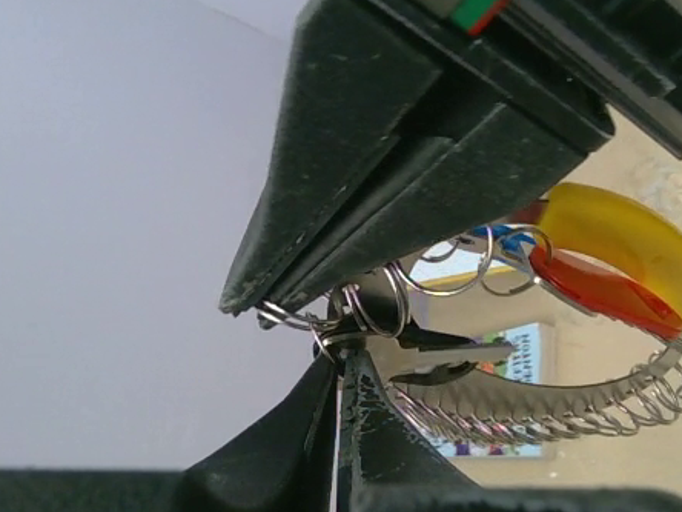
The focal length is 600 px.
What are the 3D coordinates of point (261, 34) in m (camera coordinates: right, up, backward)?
(-0.109, 0.307, -0.839)

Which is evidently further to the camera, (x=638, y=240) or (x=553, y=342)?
(x=553, y=342)

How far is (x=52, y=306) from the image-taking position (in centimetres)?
62.2

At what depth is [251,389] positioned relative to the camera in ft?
2.268

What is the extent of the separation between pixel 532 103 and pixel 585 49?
0.011 metres

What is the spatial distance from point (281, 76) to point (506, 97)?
0.785 m

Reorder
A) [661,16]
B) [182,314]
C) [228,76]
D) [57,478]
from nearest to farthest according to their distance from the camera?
[57,478] < [661,16] < [182,314] < [228,76]

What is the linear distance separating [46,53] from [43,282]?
26.5 centimetres

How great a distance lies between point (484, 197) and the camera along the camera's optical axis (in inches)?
4.15

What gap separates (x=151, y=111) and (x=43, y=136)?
12.3 cm

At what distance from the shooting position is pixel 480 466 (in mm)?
640

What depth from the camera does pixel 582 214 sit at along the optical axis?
0.155 metres

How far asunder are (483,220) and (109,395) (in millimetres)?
596

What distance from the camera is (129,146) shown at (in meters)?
0.707

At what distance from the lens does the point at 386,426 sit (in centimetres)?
9.4

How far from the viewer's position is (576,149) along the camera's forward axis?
9.7 centimetres

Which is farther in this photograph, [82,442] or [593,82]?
[82,442]

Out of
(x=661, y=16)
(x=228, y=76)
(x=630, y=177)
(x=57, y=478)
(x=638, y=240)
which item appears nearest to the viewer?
(x=57, y=478)

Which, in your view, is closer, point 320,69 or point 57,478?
point 57,478

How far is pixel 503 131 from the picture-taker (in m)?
0.095

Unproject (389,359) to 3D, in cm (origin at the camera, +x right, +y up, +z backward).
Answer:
(1.2, -2.6, -15.1)

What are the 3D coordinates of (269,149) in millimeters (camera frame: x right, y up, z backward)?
(-92, 138, -792)

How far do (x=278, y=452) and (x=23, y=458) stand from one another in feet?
1.942
